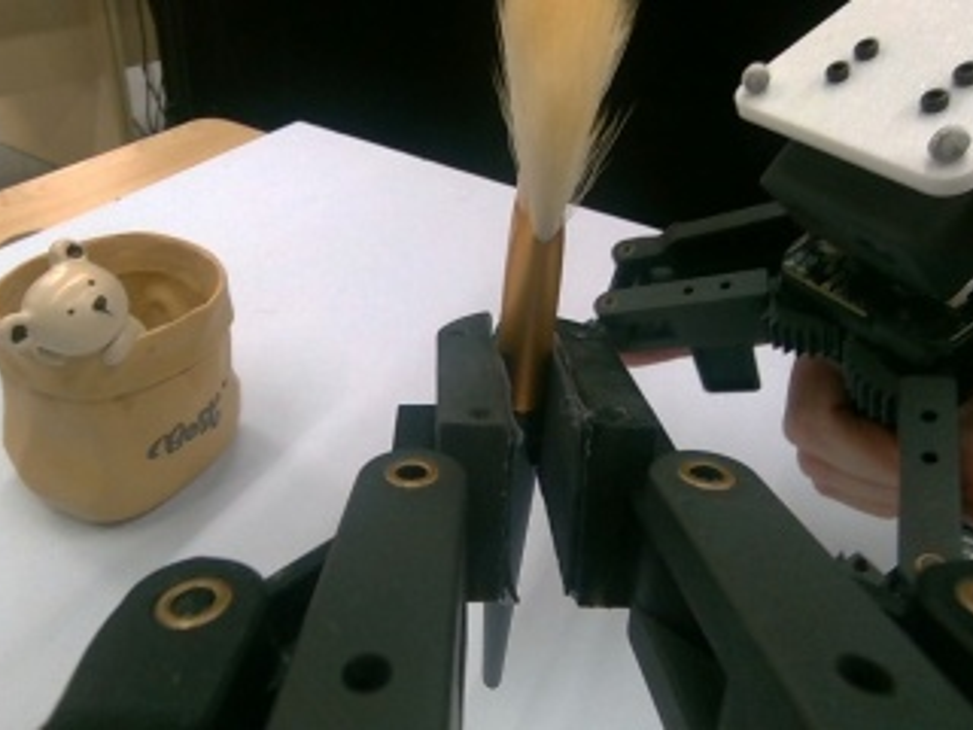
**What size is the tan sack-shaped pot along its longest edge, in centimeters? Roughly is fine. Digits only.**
10

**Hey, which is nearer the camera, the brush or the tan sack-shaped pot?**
brush

